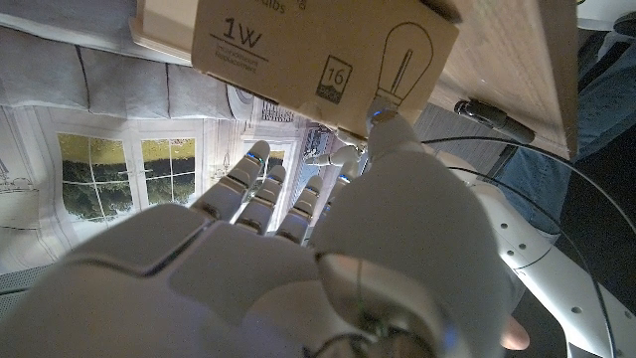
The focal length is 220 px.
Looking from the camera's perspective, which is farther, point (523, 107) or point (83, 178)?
point (83, 178)

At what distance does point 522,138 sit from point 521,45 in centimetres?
33.7

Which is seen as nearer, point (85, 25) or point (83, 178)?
point (85, 25)

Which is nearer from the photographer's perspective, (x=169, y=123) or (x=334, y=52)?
(x=334, y=52)

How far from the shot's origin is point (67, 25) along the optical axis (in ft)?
1.651

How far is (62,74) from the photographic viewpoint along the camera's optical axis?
0.542 meters

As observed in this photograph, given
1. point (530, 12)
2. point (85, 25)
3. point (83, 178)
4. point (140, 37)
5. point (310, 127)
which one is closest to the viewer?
point (530, 12)

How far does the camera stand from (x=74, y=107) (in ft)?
1.892

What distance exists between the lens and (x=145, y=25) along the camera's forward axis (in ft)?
0.830

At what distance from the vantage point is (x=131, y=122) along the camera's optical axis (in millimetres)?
616

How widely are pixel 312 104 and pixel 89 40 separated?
28.69 inches

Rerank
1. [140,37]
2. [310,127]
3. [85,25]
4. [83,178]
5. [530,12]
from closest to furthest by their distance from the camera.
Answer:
[530,12]
[140,37]
[85,25]
[83,178]
[310,127]

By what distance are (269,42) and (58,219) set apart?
0.913 metres

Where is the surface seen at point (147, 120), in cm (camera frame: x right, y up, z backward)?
(-49.6, 17.5, -63.6)

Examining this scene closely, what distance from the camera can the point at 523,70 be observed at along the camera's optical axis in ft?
0.529

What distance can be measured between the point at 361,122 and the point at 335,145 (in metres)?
0.974

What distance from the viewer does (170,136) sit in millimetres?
698

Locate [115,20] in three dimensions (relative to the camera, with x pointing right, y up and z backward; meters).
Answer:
(-0.495, 0.373, -0.536)

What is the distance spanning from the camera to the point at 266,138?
88.9cm

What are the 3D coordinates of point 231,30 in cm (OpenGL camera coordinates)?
(-4.8, 7.8, -12.0)

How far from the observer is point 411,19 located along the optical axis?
12.8 centimetres

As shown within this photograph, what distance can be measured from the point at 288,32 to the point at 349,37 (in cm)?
3.5

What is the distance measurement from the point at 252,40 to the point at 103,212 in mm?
876
